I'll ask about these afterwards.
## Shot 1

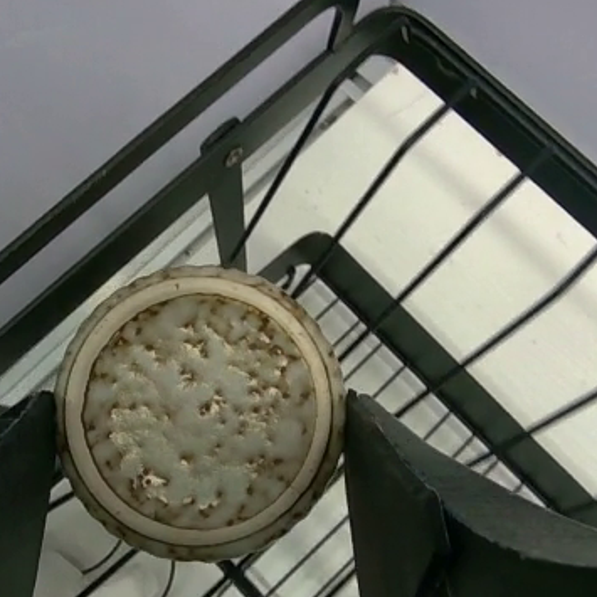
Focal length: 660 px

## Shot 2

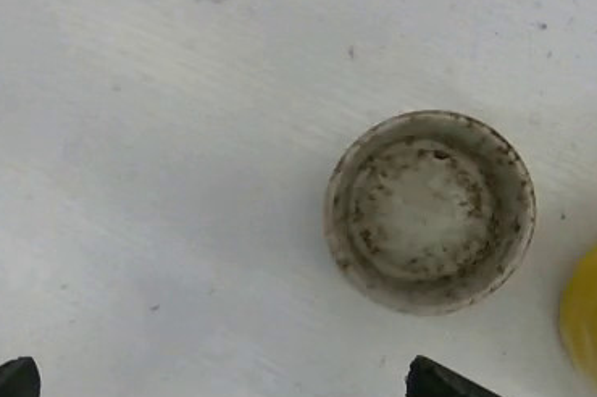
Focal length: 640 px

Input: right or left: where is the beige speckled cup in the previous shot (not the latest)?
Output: Left
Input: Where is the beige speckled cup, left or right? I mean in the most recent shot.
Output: Right
